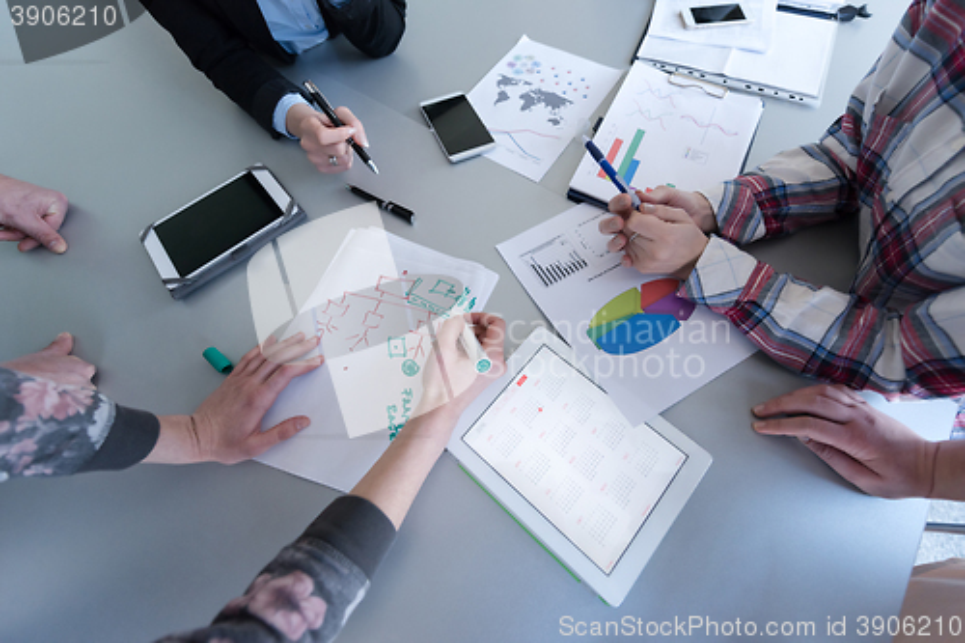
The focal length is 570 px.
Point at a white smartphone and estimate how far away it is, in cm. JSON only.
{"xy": [219, 226], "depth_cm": 64.3}
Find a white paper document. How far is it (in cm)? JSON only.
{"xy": [354, 335], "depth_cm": 60.1}
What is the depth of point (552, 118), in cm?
72.2
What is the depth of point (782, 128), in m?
0.711
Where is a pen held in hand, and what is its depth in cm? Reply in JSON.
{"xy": [336, 122], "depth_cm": 66.5}
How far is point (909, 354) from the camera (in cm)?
51.7
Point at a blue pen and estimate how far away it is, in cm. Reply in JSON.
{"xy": [610, 170], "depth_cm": 60.9}
